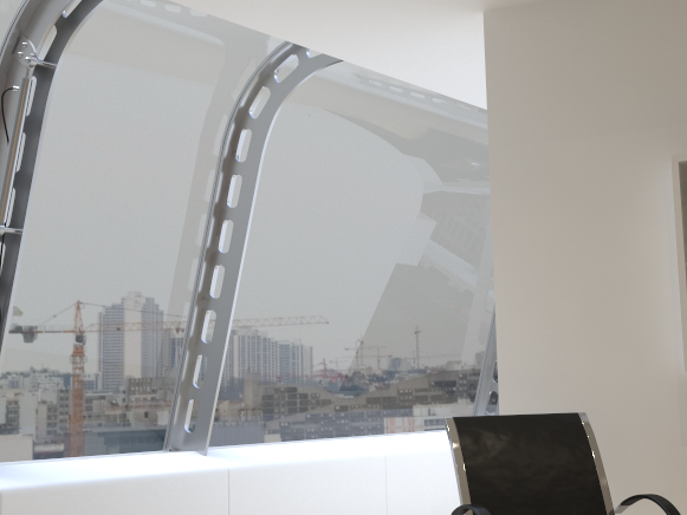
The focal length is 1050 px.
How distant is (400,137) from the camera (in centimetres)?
789

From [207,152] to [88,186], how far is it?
34.5 inches

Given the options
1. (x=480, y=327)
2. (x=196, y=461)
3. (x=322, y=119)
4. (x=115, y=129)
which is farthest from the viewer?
(x=480, y=327)

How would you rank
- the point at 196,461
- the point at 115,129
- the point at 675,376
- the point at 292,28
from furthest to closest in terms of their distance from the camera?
the point at 196,461, the point at 115,129, the point at 292,28, the point at 675,376

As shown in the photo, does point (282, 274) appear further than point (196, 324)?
Yes

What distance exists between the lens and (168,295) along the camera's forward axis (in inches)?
263

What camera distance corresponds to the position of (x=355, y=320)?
8040 millimetres

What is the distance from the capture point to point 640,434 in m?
4.53

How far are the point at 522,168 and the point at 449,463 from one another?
397 cm

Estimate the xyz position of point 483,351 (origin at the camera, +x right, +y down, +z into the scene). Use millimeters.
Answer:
(1258, 847, 9394)

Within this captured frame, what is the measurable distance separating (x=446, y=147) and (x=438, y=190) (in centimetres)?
39

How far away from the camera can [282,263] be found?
24.1 feet

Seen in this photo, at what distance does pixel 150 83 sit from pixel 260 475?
2.56 metres

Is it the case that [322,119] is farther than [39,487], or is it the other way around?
[322,119]

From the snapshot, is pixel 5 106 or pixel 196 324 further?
pixel 196 324

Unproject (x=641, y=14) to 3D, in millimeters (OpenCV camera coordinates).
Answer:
(1364, -1113, 4726)

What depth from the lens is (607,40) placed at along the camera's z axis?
4.79m

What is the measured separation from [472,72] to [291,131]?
1.55 m

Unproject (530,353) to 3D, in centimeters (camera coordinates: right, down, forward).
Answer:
(86, 45, 481)

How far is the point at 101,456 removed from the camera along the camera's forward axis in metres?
6.46

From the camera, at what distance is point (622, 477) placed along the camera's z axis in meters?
4.55

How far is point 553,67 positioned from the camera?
193 inches

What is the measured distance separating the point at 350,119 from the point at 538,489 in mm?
3888
